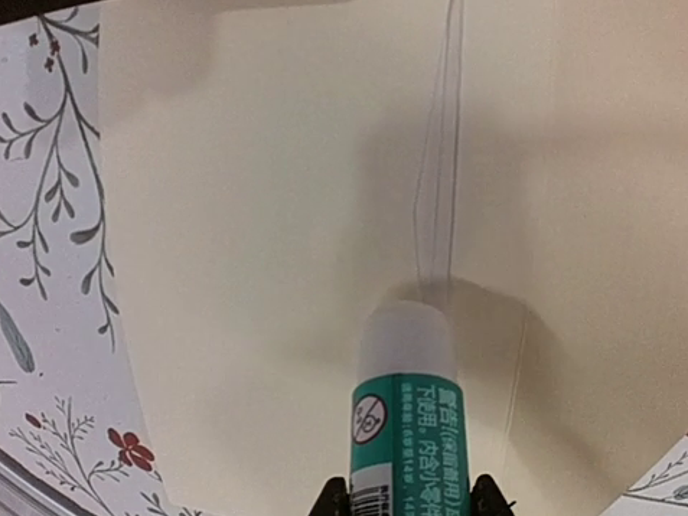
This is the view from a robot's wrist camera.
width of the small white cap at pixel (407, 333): 2 centimetres
